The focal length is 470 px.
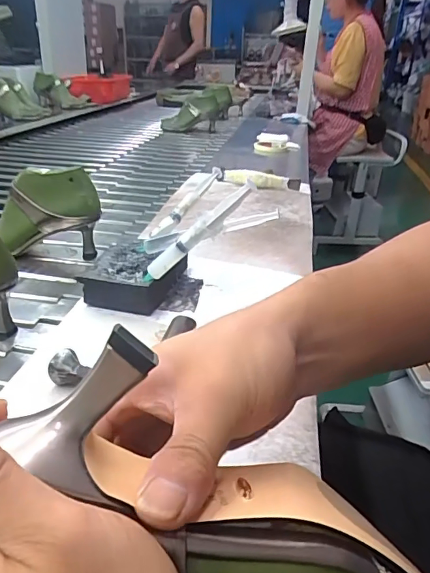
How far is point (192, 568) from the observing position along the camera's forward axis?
168mm

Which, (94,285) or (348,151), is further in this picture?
(348,151)

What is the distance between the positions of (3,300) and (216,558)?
0.423 meters

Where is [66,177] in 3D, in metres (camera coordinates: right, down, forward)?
(-0.215, -0.157, 0.692)

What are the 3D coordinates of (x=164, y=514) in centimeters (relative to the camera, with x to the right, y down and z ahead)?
(-1.7, 7.8, 15.4)

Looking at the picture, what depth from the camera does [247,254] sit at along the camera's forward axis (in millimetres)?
647

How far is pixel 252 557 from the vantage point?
6.78 inches

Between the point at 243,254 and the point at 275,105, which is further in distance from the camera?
the point at 275,105

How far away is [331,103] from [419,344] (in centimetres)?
240.5

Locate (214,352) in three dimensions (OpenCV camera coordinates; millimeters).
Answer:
(0, 30, 215)

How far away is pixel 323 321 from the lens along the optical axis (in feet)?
0.837

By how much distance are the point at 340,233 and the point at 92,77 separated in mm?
1480

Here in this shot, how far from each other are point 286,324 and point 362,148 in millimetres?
2472

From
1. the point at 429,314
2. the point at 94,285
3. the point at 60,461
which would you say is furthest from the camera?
the point at 94,285

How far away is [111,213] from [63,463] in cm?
83.8

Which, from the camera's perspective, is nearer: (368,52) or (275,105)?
(368,52)

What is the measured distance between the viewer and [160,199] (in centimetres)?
106.6

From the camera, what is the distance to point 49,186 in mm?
690

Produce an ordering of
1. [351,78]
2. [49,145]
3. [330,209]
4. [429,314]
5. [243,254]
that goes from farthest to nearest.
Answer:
[330,209] → [351,78] → [49,145] → [243,254] → [429,314]

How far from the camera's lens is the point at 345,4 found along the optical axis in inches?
93.74

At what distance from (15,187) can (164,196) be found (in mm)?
419

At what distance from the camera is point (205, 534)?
171 millimetres

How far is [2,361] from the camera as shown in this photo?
49.4cm
